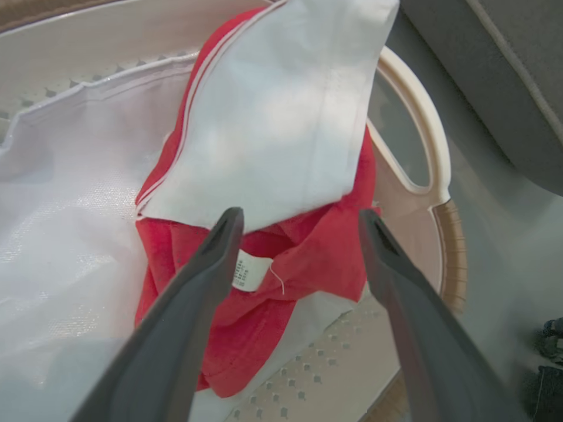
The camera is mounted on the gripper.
Q1. How much extra distance from the camera does the surface at (95, 238) have compared with the surface at (302, 187) (cm)? Number only.
A1. 6.5

Q2. The surface at (34, 168) from the surface at (311, 395), distance (cm)? Number only.
A2. 20.7

Q3. Checking: how far is the surface at (457, 190) from my camera right now (cm)? Number only.
A3. 36.5

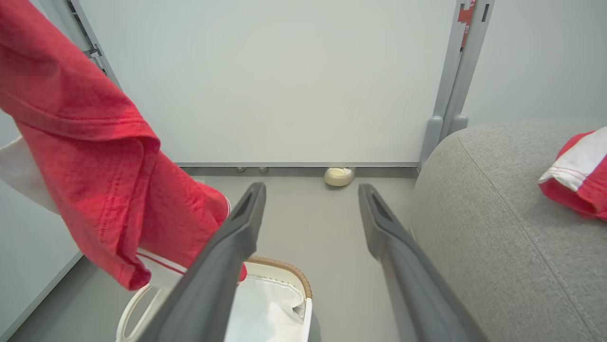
Q4. The surface at (84, 316) from the surface at (536, 96), distance (cm)? Number only.
A4. 125.6

Q5. Checking: how far is the surface at (379, 72) from my camera right now (cm)? Number only.
A5. 60.0

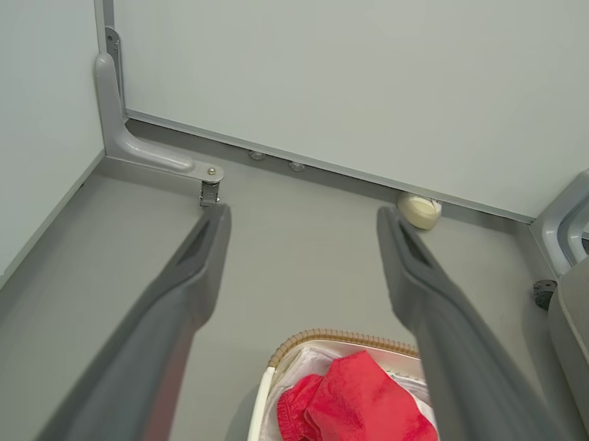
Q6. The surface at (264, 71) from the surface at (347, 343), distance (cm)? Number only.
A6. 46.7

Q7. Checking: how far is the surface at (285, 288) from my camera right now (cm)? Number only.
A7. 63.8

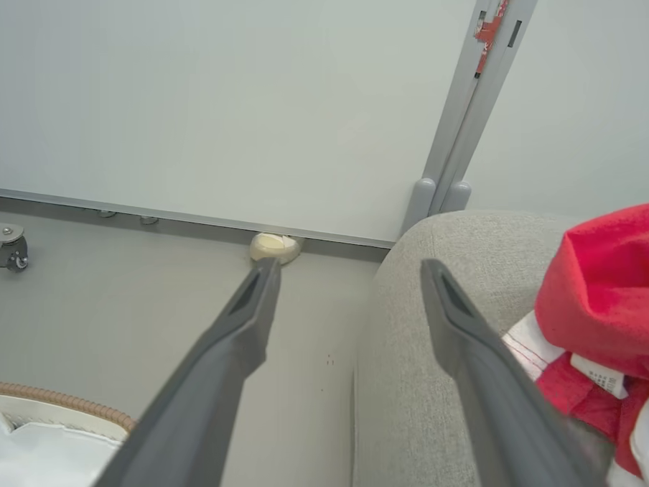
Q8. The surface at (125, 341) from the surface at (423, 404), distance (cm)? Number only.
A8. 51.8

Q9. Checking: how far is the surface at (302, 191) from my camera right now (cm)? Number only.
A9. 67.0

